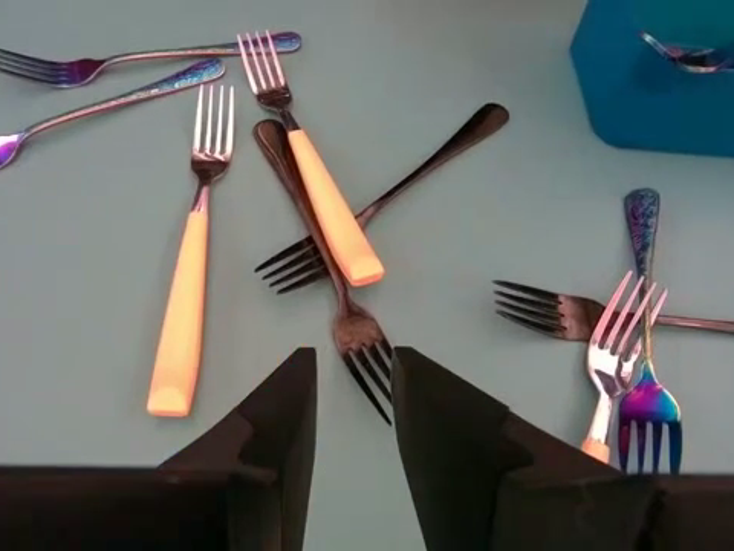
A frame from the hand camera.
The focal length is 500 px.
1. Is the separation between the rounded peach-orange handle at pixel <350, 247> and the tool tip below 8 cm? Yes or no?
no
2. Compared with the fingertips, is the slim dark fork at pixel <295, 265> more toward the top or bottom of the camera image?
top
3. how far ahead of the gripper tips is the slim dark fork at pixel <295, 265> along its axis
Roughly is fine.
16 cm
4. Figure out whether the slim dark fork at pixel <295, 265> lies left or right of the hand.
left
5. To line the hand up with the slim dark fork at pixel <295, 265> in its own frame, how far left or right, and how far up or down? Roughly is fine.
left 2 cm, down 3 cm
